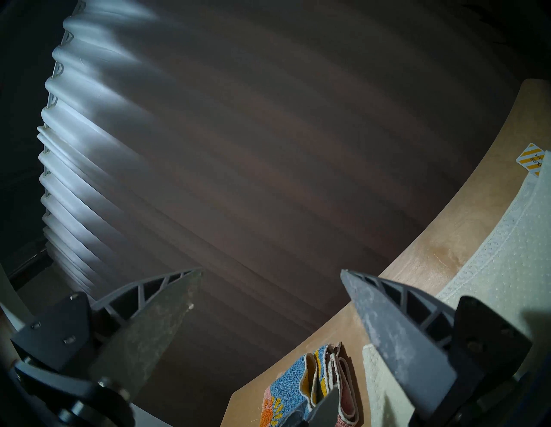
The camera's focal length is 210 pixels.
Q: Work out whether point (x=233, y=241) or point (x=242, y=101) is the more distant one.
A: Point (x=233, y=241), by depth.
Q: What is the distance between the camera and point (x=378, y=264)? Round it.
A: 0.95 m.
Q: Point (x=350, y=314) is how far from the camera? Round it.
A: Somewhere near 0.40 m.
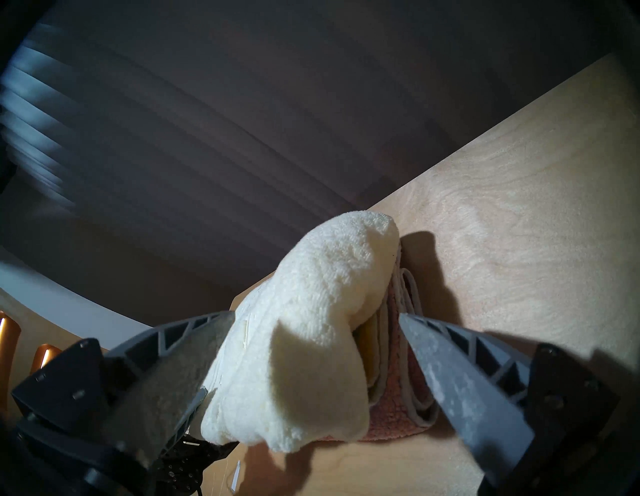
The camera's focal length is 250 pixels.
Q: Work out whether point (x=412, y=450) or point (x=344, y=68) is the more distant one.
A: Point (x=344, y=68), by depth.
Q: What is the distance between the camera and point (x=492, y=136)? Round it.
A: 0.20 m.
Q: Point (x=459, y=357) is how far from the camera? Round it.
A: Somewhere near 0.07 m.
